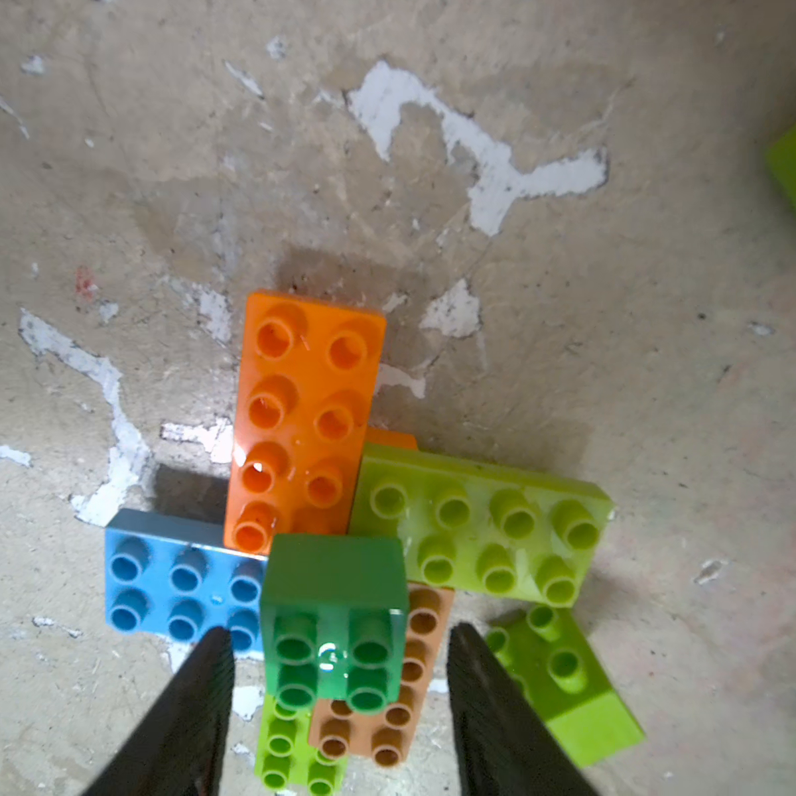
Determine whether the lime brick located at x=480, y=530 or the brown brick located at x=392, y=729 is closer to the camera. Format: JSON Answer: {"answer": "lime brick"}
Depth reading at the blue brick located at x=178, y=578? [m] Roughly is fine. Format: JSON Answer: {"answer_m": 0.12}
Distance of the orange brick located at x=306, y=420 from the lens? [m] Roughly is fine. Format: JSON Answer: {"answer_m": 0.11}
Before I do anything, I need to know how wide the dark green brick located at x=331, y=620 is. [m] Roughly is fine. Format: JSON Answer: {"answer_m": 0.03}
